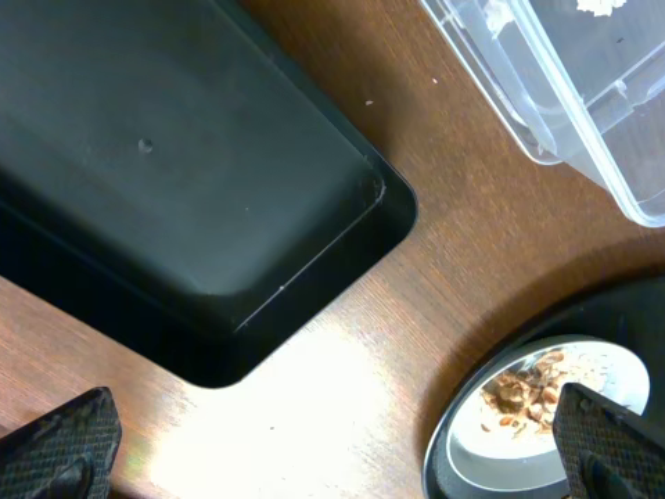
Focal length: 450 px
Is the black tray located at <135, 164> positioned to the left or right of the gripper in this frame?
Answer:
left
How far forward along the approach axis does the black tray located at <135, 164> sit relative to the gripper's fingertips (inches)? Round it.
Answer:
approximately 7 in
